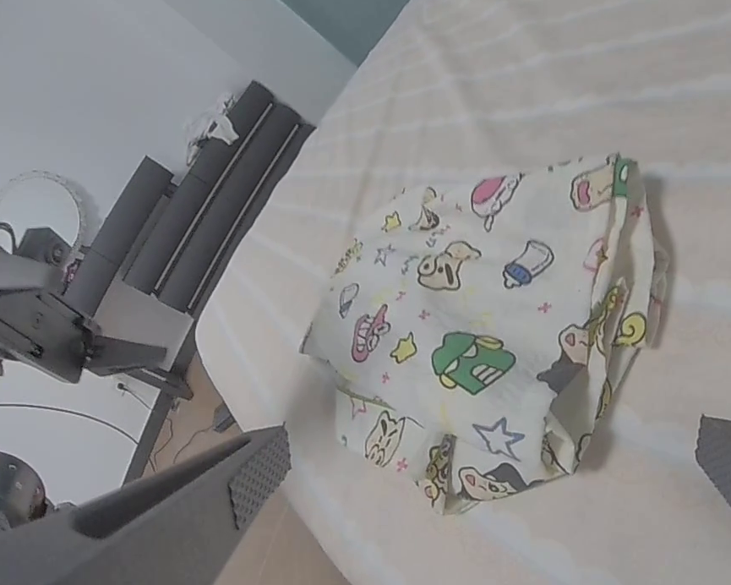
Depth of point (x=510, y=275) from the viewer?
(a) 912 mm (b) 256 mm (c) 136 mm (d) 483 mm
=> b
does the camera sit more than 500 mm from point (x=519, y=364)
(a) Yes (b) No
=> b
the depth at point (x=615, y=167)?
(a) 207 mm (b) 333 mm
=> a
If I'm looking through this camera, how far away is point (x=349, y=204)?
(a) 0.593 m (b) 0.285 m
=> a
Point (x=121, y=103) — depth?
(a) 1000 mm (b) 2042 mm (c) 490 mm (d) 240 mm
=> b
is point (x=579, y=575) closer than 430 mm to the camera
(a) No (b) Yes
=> b
